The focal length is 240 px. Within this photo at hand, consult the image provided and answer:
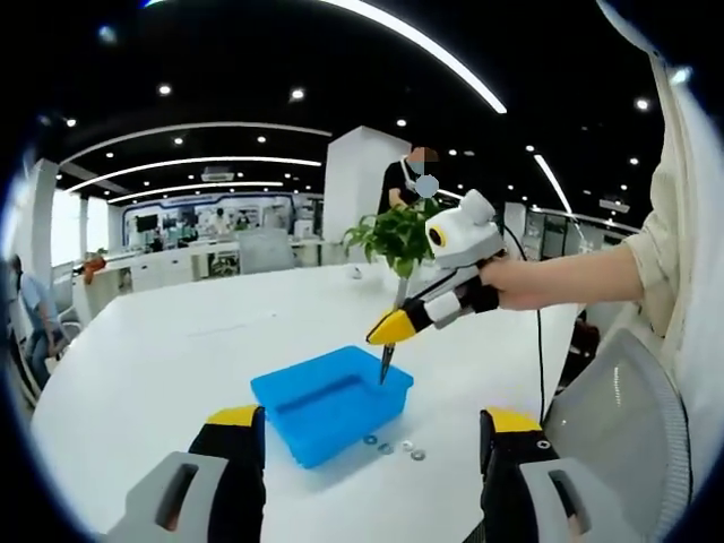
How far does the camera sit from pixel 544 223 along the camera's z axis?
4.43m

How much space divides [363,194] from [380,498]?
3.17m

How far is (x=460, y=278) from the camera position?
0.23 metres

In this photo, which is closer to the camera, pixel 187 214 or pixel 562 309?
pixel 562 309

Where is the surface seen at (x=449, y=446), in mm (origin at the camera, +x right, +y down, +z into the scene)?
(87, 177, 229)

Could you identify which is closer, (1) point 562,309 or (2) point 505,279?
(2) point 505,279

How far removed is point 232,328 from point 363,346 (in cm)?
31.2

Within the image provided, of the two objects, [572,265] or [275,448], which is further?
[275,448]

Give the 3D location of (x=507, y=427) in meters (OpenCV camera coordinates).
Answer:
(0.057, 0.057, 0.080)

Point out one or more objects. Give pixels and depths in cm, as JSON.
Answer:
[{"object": "container", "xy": [329, 434], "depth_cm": 19.6}]

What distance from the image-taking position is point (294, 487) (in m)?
0.17

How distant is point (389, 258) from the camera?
30.44 inches

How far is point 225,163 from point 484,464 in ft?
19.59

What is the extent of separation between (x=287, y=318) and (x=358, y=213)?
2.65 metres

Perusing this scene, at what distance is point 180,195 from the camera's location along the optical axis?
3.67m

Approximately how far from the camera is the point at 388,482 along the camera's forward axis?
0.603ft

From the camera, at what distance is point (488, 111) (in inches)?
80.46

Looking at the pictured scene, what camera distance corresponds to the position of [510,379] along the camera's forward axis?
0.35 meters
